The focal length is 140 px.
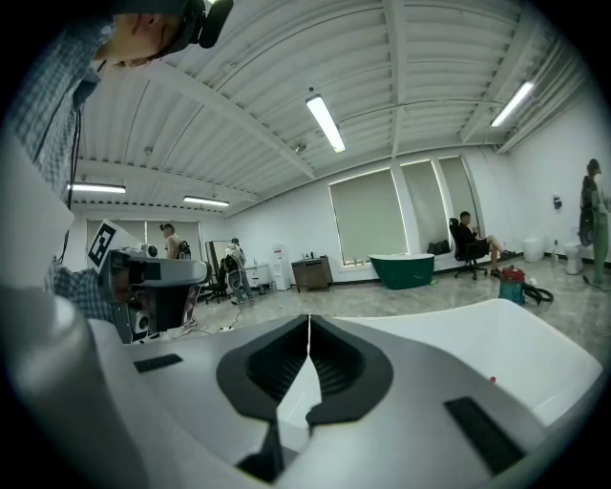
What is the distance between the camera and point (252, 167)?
286.1 centimetres

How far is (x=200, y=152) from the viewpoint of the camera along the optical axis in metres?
1.938

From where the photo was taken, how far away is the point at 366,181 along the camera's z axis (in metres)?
3.309

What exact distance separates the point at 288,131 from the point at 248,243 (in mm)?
3821

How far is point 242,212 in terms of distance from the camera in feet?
16.197

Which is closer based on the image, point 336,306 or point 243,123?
point 243,123

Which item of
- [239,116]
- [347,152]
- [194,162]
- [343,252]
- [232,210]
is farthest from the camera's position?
[232,210]

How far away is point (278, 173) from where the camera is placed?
333.3cm

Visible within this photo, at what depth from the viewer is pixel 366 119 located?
1911 mm

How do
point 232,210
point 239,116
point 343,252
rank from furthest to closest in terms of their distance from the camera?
1. point 232,210
2. point 343,252
3. point 239,116

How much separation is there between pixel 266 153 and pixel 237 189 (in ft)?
5.390

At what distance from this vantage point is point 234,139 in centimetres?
193.6

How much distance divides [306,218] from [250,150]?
2.196 meters

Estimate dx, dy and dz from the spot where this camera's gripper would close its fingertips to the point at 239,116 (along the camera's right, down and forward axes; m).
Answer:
(-0.868, -1.664, 1.275)

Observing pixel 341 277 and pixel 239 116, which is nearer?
pixel 239 116

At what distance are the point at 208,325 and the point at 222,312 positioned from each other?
0.587m

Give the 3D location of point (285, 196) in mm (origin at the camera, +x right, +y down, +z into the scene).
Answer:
(-656, -1413, 4166)

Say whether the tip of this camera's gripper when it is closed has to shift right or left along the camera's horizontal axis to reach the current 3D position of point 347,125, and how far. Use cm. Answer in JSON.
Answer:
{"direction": "right", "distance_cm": 68.4}

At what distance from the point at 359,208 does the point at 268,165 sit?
237.7cm

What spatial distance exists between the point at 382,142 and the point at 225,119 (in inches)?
117.49

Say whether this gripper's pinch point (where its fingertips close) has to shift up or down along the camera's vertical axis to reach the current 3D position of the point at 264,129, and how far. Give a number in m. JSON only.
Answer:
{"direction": "up", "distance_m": 1.796}

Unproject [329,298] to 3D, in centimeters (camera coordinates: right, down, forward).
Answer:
(44.7, 112.2, 282.1)

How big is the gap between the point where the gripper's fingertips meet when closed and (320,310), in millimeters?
2469

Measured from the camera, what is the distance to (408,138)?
2318mm

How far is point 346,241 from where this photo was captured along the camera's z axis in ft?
11.925

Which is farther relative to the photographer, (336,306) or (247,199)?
(247,199)

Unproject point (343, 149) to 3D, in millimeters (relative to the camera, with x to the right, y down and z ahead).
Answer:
(606, -1617, 2188)
